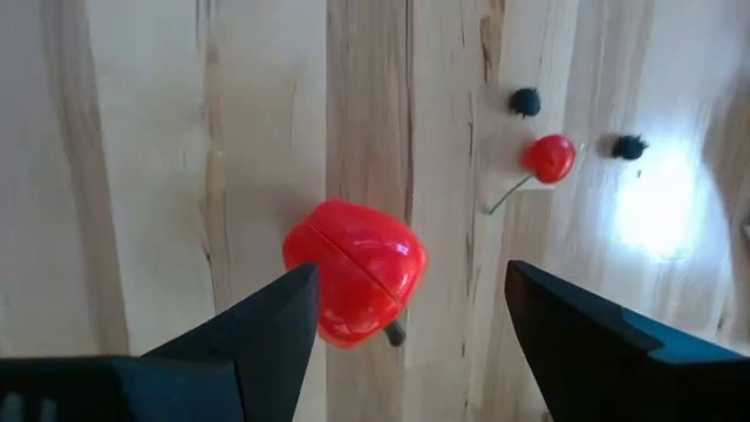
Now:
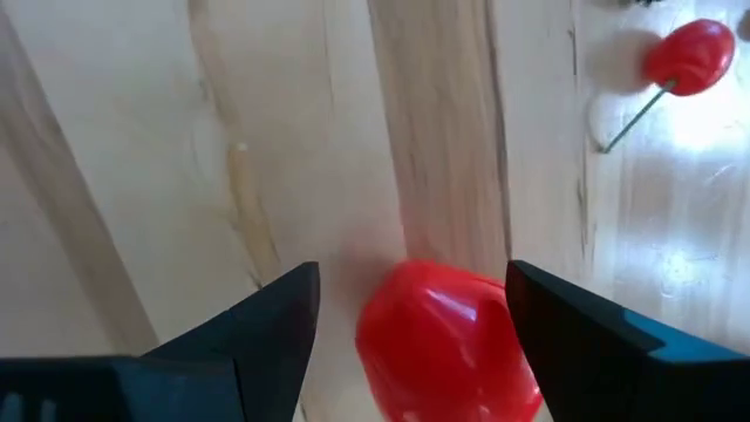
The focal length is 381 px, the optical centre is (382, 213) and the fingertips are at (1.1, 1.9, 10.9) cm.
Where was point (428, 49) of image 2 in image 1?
[364, 115]
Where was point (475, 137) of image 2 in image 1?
[390, 183]
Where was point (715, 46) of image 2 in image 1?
[563, 155]
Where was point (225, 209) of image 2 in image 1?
[198, 197]
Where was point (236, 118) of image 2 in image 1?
[220, 133]
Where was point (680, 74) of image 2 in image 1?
[540, 168]
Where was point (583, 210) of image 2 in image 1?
[469, 255]
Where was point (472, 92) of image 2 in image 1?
[392, 149]
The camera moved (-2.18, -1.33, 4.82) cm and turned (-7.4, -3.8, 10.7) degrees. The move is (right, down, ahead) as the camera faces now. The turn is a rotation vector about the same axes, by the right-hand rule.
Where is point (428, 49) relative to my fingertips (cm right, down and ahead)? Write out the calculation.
In image 1: (364, 115)
Lens distortion: small
Without the rotation = (364, 115) rotated by (7.4, 3.8, -10.7) degrees = (366, 64)
Shift in x = 366 − 428 = -62 px
Pixels from centre = 366 − 382 = -16 px
Depth = (focal length × move right − pixels from centre × move ahead) ÷ shift = (381 × (-2.18) − (-16) × 4.82) ÷ (-62) = (-830.58 − (-77.12)) ÷ (-62) = -753.46 ÷ (-62) = 12.2 cm
Right of the camera = (x − centre x) × depth ÷ focal length = (428 − 382) × 12.2 ÷ 381 = 1.5 cm
Down from the camera = (y − centre y) × depth ÷ focal length = (49 − 213) × 12.2 ÷ 381 = -5.3 cm
Offset = (right, down, depth) − fingertips = (1.5, -5.3, 12.2) − (1.1, 1.9, 10.9) = (0.4, -7.2, 1.3) cm
Between the fingers? no
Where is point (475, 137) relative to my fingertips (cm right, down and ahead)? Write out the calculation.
In image 1: (390, 183)
Lens distortion: small
Without the rotation = (390, 183) rotated by (7.4, 3.8, -10.7) degrees = (405, 129)
Shift in x = 405 − 475 = -70 px
Pixels from centre = 405 − 382 = 23 px
Depth = (focal length × move right − pixels from centre × move ahead) ÷ shift = (381 × (-2.18) − 23 × 4.82) ÷ (-70) = (-830.58 − 110.86) ÷ (-70) = -941.44 ÷ (-70) = 13.4 cm
Right of the camera = (x − centre x) × depth ÷ focal length = (475 − 382) × 13.4 ÷ 381 = 3.3 cm
Down from the camera = (y − centre y) × depth ÷ focal length = (137 − 213) × 13.4 ÷ 381 = -2.7 cm
Offset = (right, down, depth) − fingertips = (3.3, -2.7, 13.4) − (1.1, 1.9, 10.9) = (2.2, -4.6, 2.5) cm
Between the fingers? no
